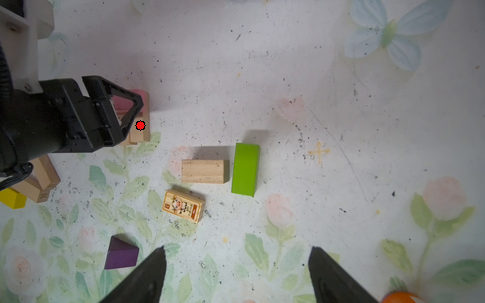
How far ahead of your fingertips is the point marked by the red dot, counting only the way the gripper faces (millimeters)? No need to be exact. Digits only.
196
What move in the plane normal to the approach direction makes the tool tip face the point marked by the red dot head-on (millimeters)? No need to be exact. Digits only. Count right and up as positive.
[-147, 14]
